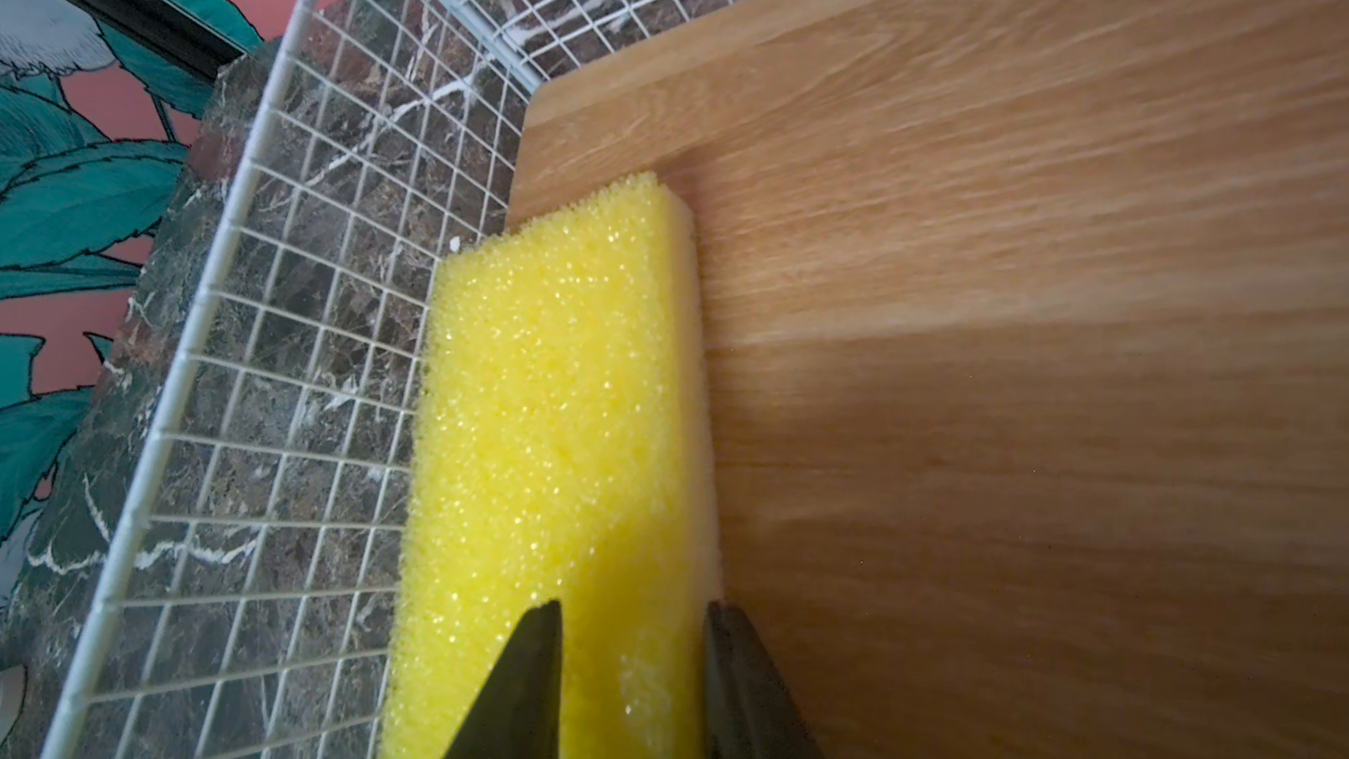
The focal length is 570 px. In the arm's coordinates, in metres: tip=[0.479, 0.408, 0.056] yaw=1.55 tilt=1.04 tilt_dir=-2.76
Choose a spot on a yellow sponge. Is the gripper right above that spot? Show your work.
Yellow sponge: pixel (565, 456)
Going straight down, the gripper lands at: (622, 638)
Gap right in the picture ~ -0.012 m
Gap up in the picture ~ 0.029 m
Picture right, in the arm's axes = (cos(yaw), sin(yaw)) = (cos(1.55), sin(1.55)) = (0.021, 1.000)
Picture up, in the arm's axes = (-sin(yaw), cos(yaw)) = (-1.000, 0.021)
Move = gap right * picture right + gap up * picture up = -0.012 * (0.021, 1.000) + 0.029 * (-1.000, 0.021) = (-0.029, -0.011) m
Target = tip + move = (0.479, 0.408) + (-0.029, -0.011) = (0.450, 0.397) m
Distance to move = sqrt((-0.029)**2 + (-0.011)**2) = 0.031 m
Lined up (within 0.02 m)? 0.031 >= 0.02, so no
